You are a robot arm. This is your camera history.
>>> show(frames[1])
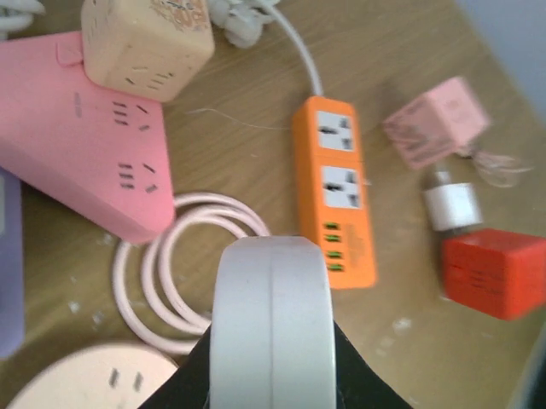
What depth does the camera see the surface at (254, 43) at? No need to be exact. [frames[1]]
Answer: ~29cm
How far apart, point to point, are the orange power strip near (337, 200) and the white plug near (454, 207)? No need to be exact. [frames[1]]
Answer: ~14cm
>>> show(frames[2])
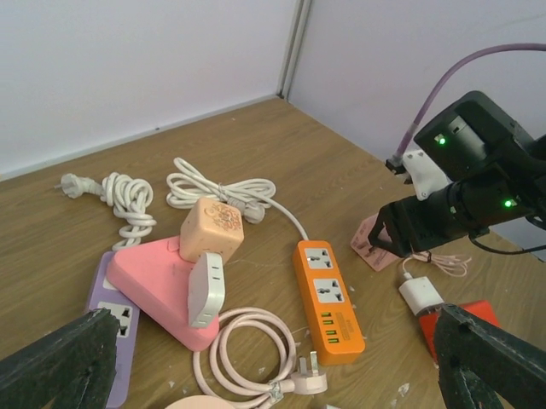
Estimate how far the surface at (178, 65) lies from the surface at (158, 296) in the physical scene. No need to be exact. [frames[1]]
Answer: ~14cm
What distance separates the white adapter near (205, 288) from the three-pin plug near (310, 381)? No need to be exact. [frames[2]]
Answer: ~14cm
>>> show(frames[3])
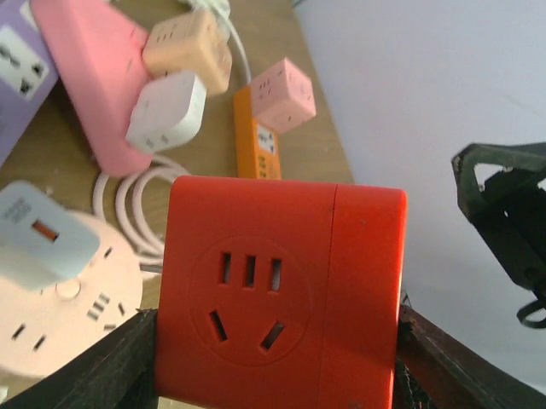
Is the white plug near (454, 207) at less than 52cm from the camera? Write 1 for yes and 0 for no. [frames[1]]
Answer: 1
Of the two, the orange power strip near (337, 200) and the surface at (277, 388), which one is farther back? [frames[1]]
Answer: the orange power strip near (337, 200)
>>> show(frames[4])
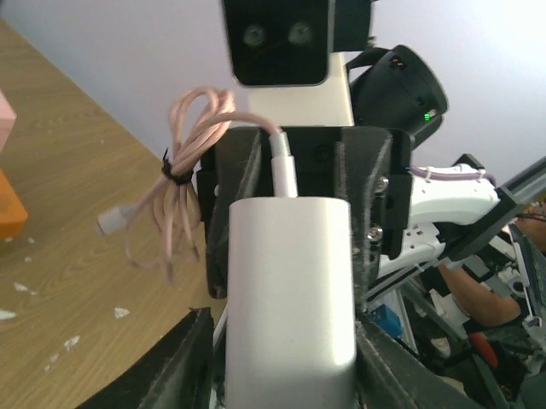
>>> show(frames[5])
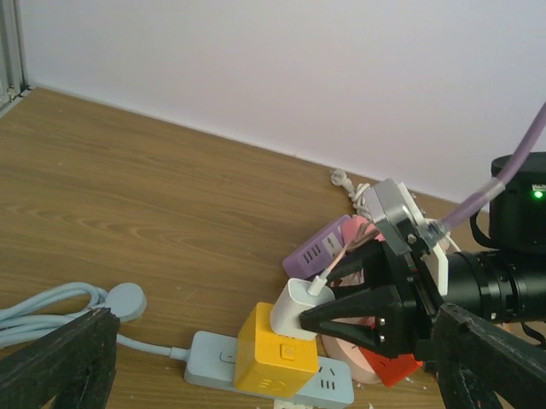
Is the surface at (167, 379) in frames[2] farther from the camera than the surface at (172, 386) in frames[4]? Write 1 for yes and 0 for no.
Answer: 1
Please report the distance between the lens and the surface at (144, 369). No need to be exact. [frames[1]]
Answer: ~19cm
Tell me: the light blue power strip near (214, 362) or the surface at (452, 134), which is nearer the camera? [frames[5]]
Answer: the light blue power strip near (214, 362)
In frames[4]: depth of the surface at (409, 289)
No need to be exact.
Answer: ~130cm
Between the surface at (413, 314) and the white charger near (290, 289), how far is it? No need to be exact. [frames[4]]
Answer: ~149cm
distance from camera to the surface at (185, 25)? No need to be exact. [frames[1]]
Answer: ~18cm
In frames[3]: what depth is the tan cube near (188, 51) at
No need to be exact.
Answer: ~27cm
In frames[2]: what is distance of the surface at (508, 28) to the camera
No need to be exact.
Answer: ~54cm
